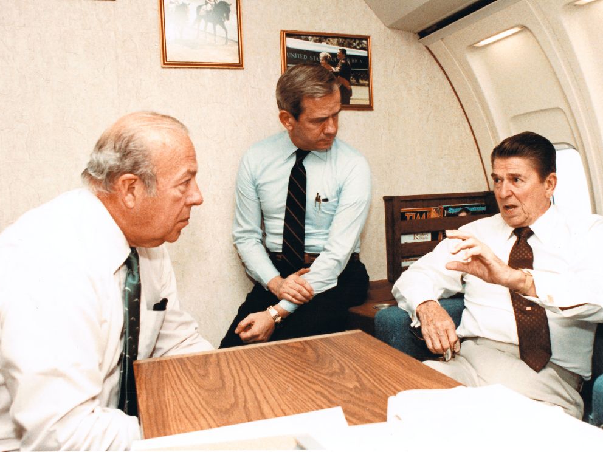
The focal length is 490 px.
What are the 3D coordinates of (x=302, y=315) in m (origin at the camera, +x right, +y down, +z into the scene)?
(0.00, 0.46, 2.53)

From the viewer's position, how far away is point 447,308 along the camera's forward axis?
2.26m

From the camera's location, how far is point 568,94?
269 cm

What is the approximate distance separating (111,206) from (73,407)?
61cm

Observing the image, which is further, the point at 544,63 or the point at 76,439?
the point at 544,63

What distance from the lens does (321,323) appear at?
2539 millimetres

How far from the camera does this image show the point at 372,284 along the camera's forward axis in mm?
3205

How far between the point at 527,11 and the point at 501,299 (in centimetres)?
155

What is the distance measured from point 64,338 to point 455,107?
3071 mm

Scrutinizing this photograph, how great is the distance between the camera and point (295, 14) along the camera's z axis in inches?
117

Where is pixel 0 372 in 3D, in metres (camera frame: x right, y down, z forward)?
(-0.72, 0.35, 1.19)

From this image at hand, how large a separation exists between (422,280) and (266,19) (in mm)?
1780

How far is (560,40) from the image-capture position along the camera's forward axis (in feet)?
8.42

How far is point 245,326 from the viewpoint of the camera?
7.89ft

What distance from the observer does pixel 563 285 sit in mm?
1787

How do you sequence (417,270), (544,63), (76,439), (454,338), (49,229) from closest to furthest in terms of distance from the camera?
(76,439)
(49,229)
(454,338)
(417,270)
(544,63)

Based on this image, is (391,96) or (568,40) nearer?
(568,40)

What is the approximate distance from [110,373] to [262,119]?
1926mm

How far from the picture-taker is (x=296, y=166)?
108 inches

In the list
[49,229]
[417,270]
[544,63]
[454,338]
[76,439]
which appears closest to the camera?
[76,439]

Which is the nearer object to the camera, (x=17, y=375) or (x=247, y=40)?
(x=17, y=375)

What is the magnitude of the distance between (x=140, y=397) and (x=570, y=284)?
4.96ft

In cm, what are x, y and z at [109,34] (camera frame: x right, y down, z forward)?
(-102, -102, 264)
